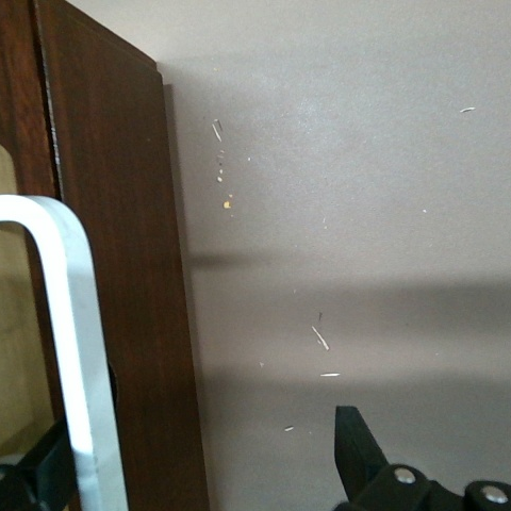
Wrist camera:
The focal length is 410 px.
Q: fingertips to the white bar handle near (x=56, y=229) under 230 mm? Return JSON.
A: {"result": true}
